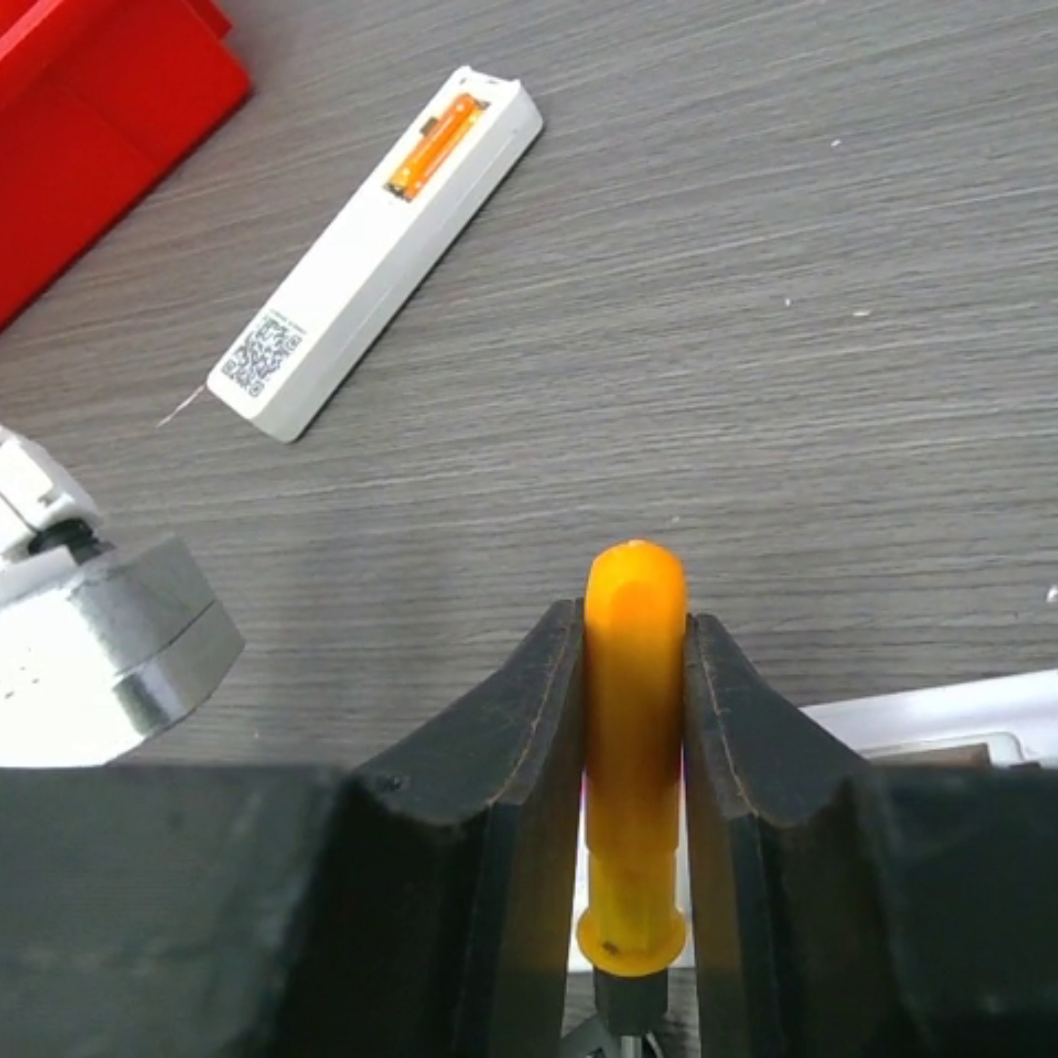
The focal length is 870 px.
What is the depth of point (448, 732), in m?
0.09
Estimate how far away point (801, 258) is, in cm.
24.7
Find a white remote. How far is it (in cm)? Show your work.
Position in the image: (378, 228)
Edges: (244, 417), (512, 80)
Size in pixels = sqrt((512 - 244)^2 + (417 - 80)^2) = 431 px
True size: about 14.7 cm
Depth = focal length * true size / size in pixels = 870 * 14.7 / 431 = 29.7 cm
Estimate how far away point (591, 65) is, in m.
0.32
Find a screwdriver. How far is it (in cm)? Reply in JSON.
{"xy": [635, 750], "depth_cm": 13.0}
